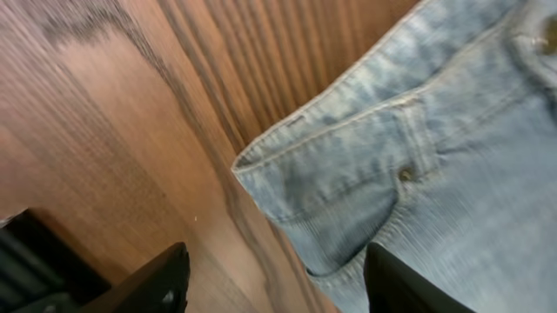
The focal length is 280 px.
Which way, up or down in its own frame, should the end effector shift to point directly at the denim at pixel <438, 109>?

up

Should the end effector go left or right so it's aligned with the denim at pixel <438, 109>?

right

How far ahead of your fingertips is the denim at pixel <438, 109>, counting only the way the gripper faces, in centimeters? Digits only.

8.7

